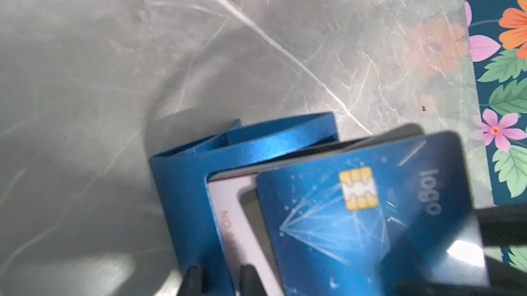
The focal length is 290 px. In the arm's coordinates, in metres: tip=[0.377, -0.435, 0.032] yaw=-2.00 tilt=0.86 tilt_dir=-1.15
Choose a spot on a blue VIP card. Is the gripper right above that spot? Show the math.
Blue VIP card: pixel (368, 215)
Where the gripper would land: (222, 284)
Offset right in the picture ~ 0.014 m
Offset up in the picture ~ 0.024 m
Picture right, in the arm's axes = (cos(yaw), sin(yaw)) = (cos(-2.00), sin(-2.00)) = (-0.416, -0.909)
Picture up, in the arm's axes = (-sin(yaw), cos(yaw)) = (0.909, -0.416)
Move = offset right * picture right + offset up * picture up = 0.014 * (-0.416, -0.909) + 0.024 * (0.909, -0.416) = (0.016, -0.023) m
Target = tip + move = (0.377, -0.435) + (0.016, -0.023) = (0.393, -0.458) m
Distance to move = sqrt(0.016**2 + (-0.023)**2) = 0.028 m
Lined up (within 0.02 m)? 0.028 >= 0.02, so no
